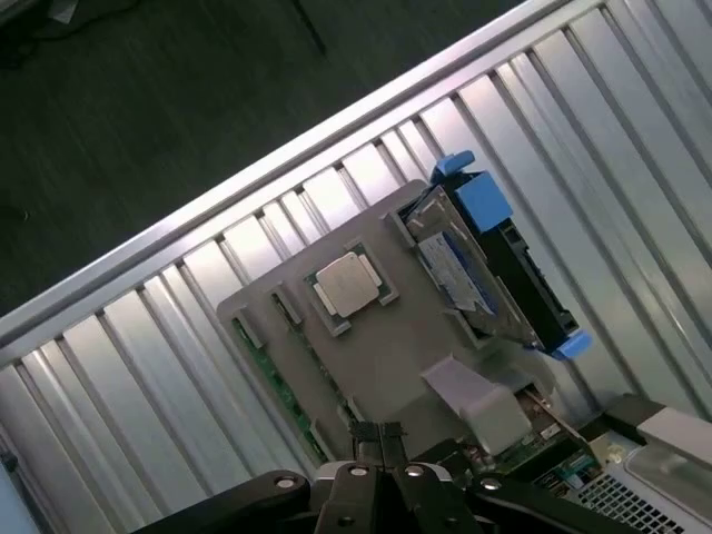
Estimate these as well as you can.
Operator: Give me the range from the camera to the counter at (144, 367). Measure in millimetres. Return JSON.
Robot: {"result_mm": 369}
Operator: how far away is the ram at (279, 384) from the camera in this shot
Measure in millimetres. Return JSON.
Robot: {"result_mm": 349}
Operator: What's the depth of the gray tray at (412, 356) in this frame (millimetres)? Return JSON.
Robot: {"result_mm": 368}
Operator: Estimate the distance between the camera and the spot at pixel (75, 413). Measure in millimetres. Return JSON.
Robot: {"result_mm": 365}
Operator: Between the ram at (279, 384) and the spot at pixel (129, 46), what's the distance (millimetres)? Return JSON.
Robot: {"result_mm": 1287}
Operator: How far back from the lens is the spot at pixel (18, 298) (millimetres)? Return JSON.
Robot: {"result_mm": 1182}
